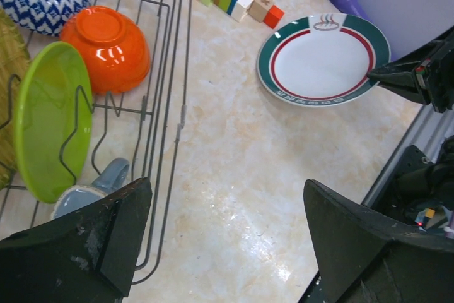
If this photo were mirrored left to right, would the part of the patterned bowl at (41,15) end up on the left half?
no
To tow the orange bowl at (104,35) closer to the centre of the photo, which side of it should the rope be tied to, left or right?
right
